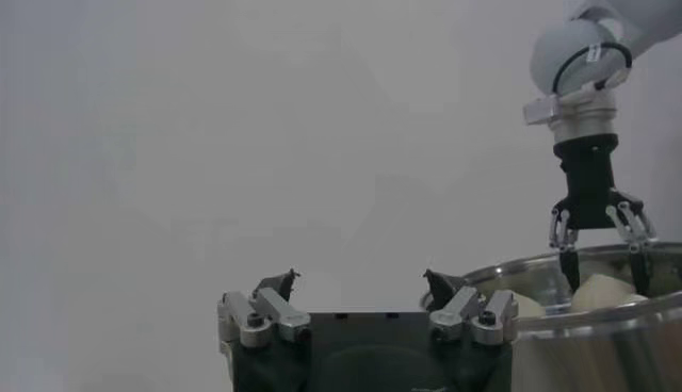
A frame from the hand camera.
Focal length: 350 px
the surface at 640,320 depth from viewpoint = 24 centimetres.
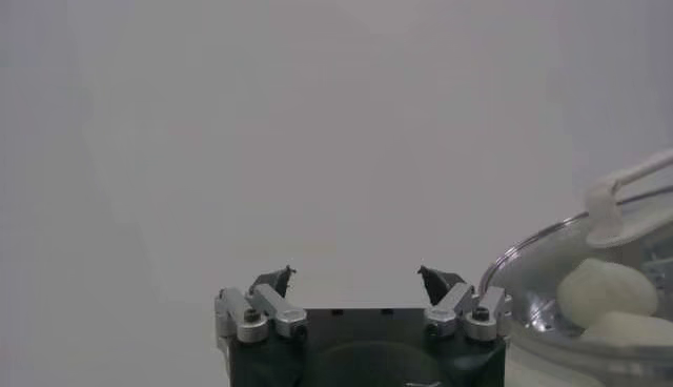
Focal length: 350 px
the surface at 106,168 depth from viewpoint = 50 centimetres.
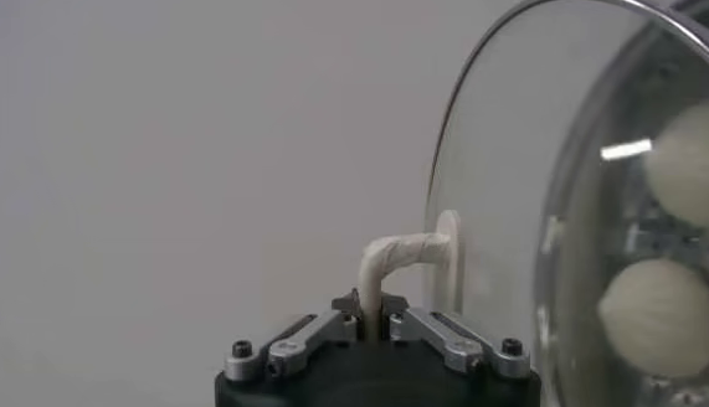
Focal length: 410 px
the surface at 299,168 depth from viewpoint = 53 centimetres.
